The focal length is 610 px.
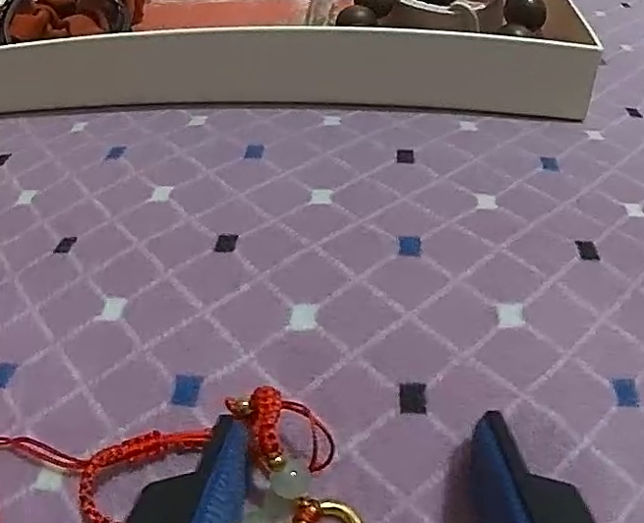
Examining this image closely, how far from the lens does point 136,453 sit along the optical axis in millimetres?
123

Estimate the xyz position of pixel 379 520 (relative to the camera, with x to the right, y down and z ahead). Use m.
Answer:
(0.011, 0.052, 0.114)

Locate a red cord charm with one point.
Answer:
[291,492]

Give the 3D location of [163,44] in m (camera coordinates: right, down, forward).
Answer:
(-0.063, -0.086, 0.225)

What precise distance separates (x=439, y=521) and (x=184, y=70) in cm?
19.2

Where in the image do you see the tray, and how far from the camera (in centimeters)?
[247,79], 23.4 centimeters

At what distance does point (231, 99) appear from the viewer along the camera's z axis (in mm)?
241

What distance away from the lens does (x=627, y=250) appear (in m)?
0.171

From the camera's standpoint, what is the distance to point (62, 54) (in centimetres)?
22.9

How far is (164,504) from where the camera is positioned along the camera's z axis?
86mm

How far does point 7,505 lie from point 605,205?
195mm

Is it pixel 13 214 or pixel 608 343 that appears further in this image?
pixel 13 214

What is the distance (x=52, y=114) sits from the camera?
0.807ft

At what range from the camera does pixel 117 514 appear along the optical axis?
0.381 feet

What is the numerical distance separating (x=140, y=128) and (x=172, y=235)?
0.072m

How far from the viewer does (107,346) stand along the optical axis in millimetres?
150

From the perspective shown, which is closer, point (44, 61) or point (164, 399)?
point (164, 399)

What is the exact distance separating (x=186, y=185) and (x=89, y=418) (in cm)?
9.2

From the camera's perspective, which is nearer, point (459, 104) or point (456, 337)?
point (456, 337)
